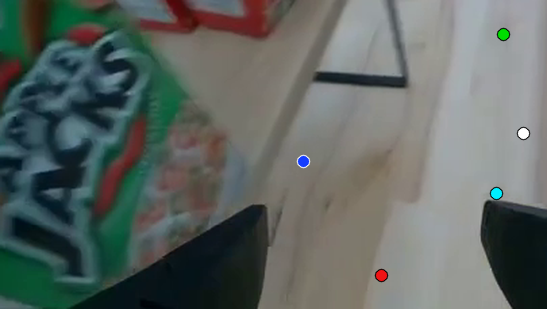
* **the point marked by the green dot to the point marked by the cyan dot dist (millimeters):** 155
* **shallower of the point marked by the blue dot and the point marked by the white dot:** point marked by the white dot
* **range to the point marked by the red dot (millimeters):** 289
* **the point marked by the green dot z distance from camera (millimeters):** 355
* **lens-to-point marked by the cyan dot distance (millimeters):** 285
